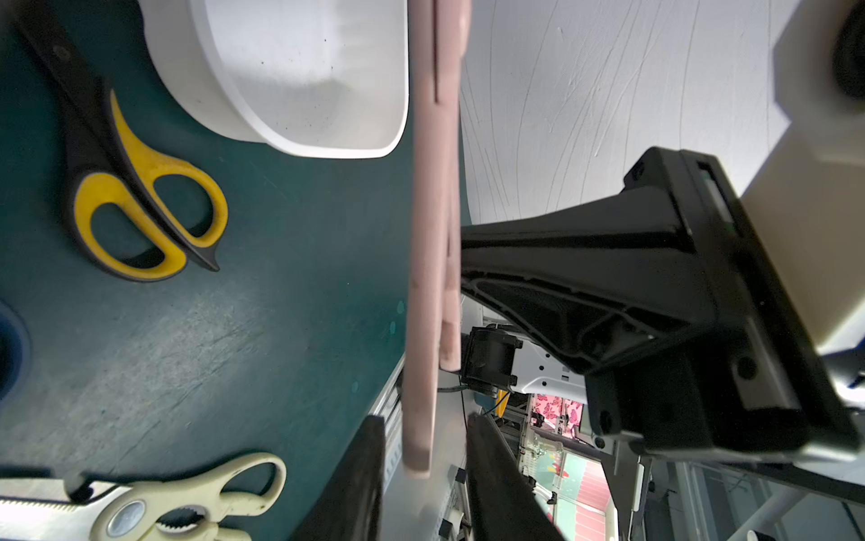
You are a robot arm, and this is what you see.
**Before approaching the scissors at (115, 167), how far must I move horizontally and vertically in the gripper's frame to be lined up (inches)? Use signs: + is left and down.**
(+5.7, -2.4)

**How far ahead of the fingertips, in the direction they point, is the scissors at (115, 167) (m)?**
0.081

